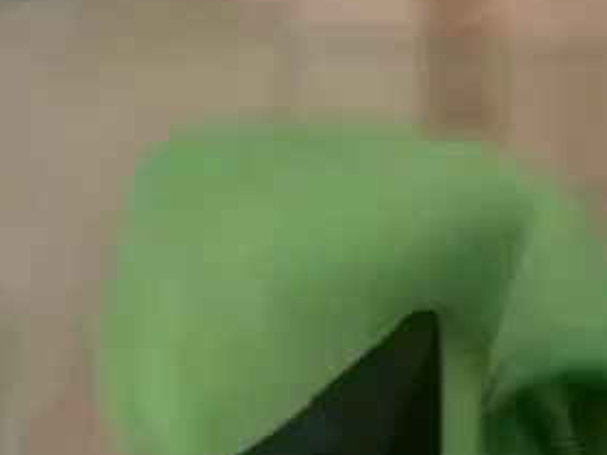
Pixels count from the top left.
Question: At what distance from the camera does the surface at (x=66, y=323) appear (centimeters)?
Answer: 21.4 centimeters.

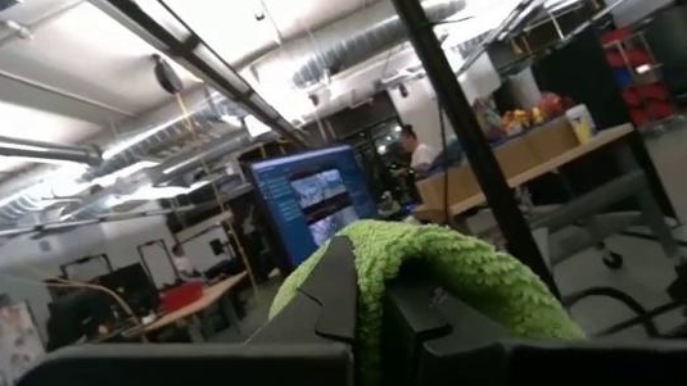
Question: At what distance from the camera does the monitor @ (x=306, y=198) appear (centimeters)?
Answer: 144.0 centimeters.

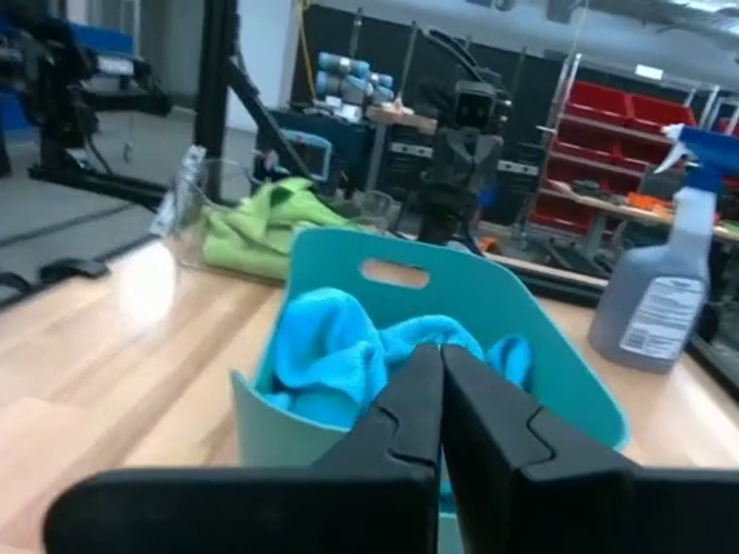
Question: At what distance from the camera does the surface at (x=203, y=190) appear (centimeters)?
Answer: 72.0 centimeters.

